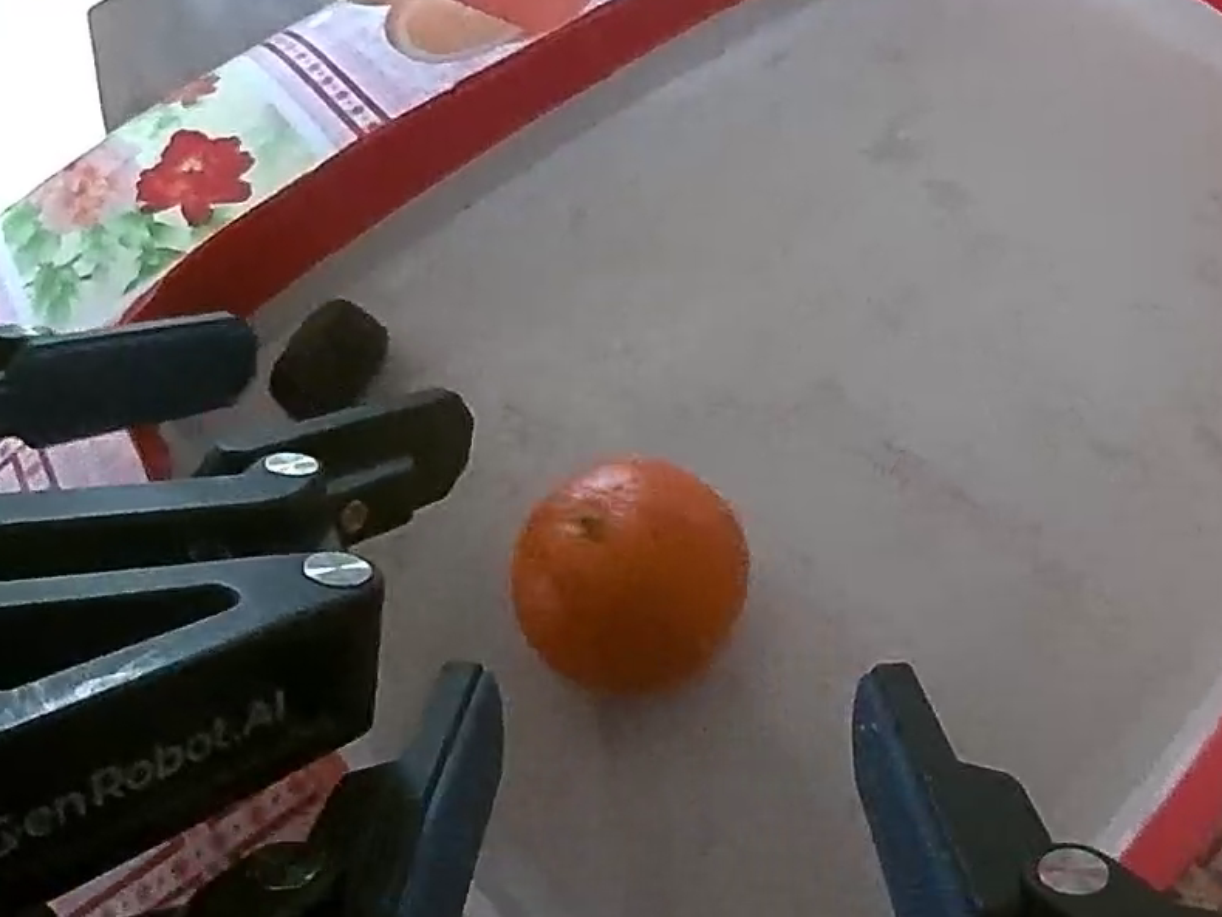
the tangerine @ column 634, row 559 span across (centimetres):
4
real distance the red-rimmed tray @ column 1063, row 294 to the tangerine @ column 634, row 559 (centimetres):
12
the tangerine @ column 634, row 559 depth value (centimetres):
13
